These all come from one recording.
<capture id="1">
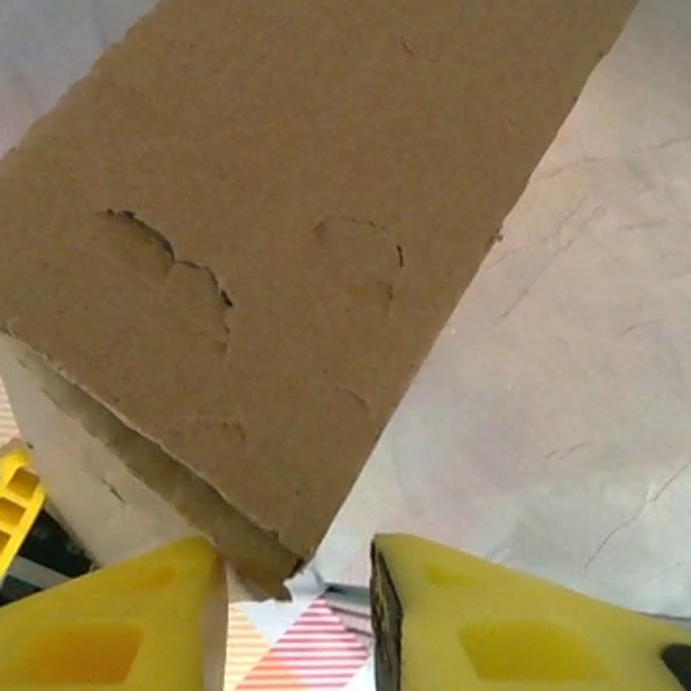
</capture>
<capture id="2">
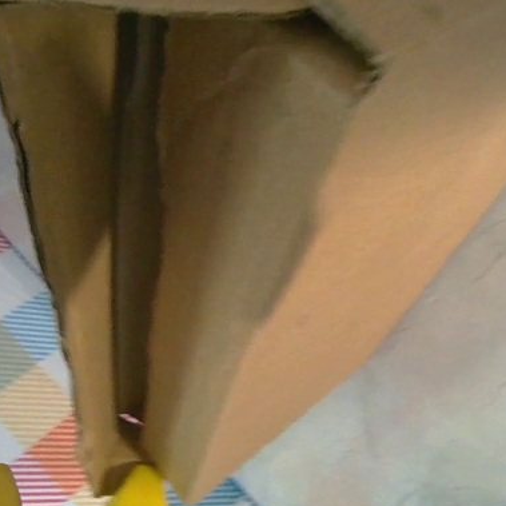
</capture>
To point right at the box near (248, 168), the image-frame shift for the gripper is up.
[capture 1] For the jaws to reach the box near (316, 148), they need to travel 0.2 centimeters to the right, 4.6 centimeters up and 2.6 centimeters forward.
